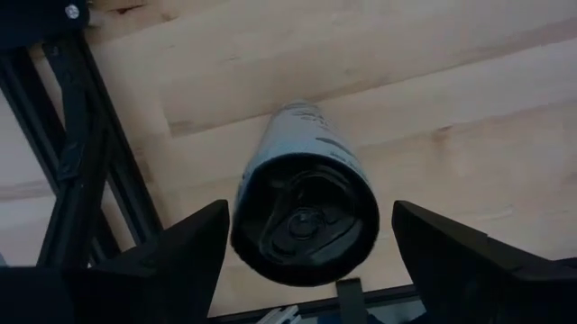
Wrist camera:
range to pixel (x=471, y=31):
22.3 cm
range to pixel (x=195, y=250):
7.6 cm
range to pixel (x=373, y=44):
22.9 cm
